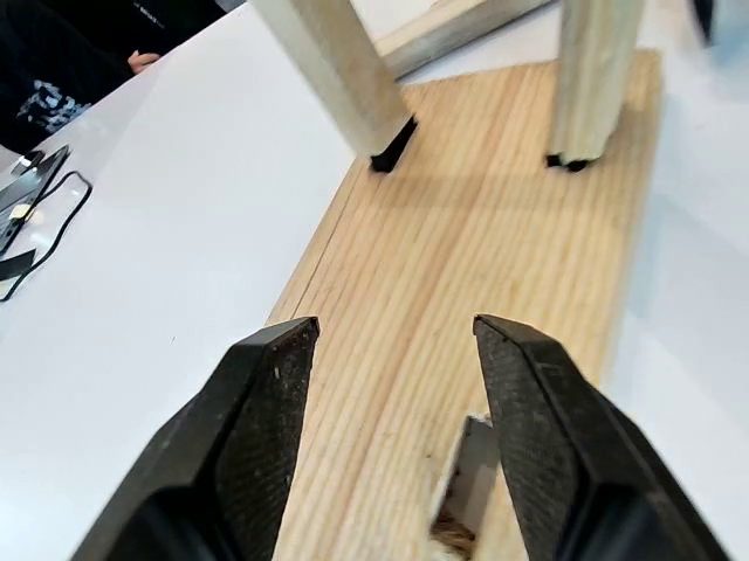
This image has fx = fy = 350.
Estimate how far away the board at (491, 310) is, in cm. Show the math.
True span ≈ 15.4 cm
Opposite edges: (297, 269), (611, 336)
Span in the image = √((611 - 297)² + (336 - 269)²) = 321 px
Distance = focal length · true span / span in the image = 350 · 15.4 / 321 = 16.8 cm
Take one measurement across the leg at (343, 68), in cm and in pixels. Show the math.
True span ≈ 3.4 cm
Opposite edges: (315, 89), (373, 48)
Span in the image = √((373 - 315)² + (89 - 48)²) = 71 px
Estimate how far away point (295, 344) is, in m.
0.09
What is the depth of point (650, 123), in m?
0.15
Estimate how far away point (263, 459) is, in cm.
6.6
